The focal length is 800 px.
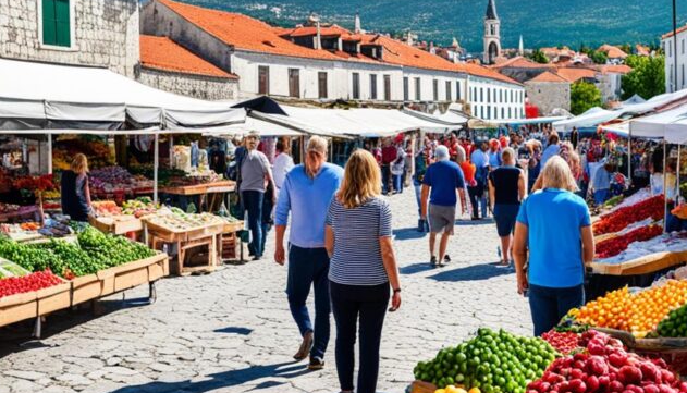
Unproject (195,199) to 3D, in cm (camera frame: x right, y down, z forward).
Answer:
(-322, 7, 1728)

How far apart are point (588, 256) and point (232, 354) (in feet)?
11.4

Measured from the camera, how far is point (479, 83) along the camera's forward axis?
7909cm

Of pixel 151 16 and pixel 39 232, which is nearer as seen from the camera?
pixel 39 232

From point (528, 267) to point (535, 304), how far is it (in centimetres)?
31

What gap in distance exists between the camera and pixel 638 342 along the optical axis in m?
5.93

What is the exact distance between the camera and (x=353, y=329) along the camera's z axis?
6.10 metres

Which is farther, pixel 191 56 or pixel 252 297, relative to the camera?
pixel 191 56

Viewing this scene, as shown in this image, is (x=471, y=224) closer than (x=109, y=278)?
No

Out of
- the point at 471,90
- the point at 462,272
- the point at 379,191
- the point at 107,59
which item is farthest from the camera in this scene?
the point at 471,90

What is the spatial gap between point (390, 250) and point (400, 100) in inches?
2074

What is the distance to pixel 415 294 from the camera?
1065cm

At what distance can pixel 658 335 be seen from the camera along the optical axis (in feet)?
20.6

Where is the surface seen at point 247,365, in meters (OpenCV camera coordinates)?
(-0.88, 1.55, 7.36)

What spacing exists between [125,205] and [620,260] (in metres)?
7.75

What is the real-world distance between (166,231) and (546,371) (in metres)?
8.20

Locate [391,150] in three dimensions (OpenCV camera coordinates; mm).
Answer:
(1654, -1590, 27843)

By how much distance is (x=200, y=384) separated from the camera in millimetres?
6804

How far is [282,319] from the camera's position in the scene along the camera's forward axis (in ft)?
30.0

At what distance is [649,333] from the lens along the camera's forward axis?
629 cm

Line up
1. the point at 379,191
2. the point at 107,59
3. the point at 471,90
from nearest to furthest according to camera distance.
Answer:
the point at 379,191
the point at 107,59
the point at 471,90

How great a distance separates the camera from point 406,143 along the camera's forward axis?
3635 cm

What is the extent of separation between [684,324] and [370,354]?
241 cm
